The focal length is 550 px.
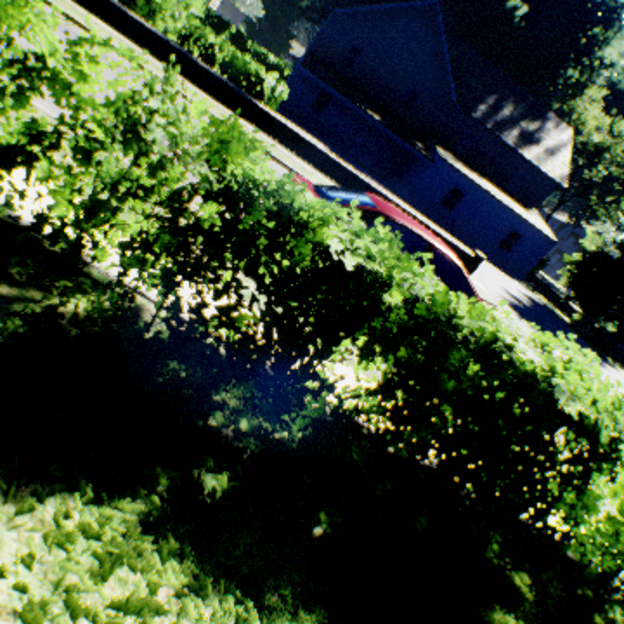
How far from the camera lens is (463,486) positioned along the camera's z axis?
15.7 ft

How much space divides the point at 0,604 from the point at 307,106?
3851 cm

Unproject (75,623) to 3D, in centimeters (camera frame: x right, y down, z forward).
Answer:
(-103, 133, 246)

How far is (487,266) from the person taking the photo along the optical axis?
1283 inches

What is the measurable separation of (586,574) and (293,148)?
16668mm

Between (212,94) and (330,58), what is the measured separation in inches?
820

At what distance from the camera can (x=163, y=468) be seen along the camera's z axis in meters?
3.46

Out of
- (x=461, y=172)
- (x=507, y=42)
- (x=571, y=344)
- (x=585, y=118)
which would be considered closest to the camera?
(x=571, y=344)

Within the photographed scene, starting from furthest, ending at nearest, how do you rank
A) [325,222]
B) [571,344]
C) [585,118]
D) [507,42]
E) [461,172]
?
1. [585,118]
2. [507,42]
3. [461,172]
4. [571,344]
5. [325,222]

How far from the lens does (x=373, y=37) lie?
35.9m

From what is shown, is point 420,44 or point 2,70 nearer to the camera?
point 2,70

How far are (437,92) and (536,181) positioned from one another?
9913 mm

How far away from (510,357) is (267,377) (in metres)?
1.76

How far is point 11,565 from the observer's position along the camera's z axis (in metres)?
2.47

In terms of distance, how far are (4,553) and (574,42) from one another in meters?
54.2

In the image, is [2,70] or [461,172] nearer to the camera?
[2,70]

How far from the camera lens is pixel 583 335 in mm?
33557

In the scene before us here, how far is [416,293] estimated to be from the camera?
4.44 metres

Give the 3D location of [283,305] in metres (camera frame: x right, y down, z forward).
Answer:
(-0.21, -0.06, 3.94)

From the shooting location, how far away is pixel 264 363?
4.06 meters

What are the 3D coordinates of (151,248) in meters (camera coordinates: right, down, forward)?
(-1.24, -0.50, 4.18)

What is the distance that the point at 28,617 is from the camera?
2330 millimetres

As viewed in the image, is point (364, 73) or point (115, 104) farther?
point (364, 73)
